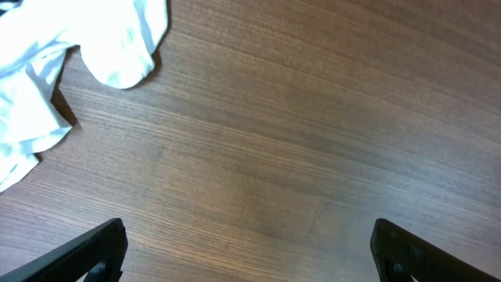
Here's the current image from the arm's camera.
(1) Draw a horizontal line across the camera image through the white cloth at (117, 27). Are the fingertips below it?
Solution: Yes.
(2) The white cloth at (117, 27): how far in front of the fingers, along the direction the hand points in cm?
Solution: 15.1 cm.
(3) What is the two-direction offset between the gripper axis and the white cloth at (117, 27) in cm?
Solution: 10.7 cm left, 6.5 cm up.
